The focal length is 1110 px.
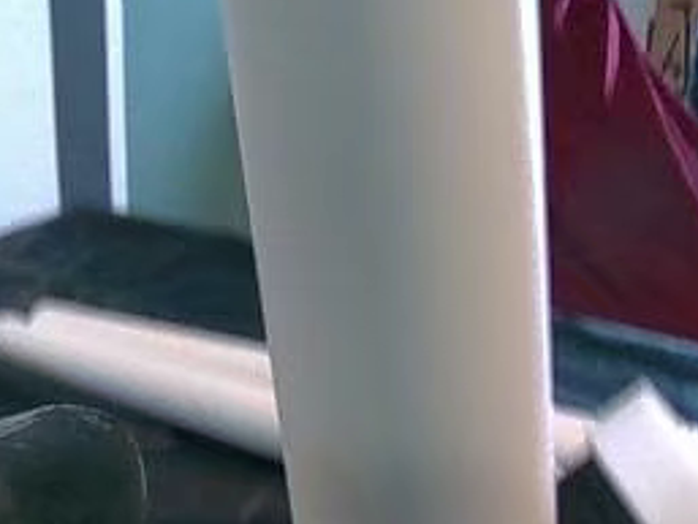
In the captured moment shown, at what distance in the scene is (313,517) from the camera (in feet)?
0.401

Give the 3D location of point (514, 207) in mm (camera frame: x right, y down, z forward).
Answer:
(16, -5, 109)

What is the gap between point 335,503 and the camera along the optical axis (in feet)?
0.390

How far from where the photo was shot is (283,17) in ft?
0.344

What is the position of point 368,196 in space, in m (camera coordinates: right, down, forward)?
(0.002, -0.006, 0.106)

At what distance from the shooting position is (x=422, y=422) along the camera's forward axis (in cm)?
11.2

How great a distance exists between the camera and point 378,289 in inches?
4.27

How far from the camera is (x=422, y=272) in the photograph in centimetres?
10.7

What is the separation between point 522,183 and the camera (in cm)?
11.0

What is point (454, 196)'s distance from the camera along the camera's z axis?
106 millimetres

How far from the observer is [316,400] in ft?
0.380
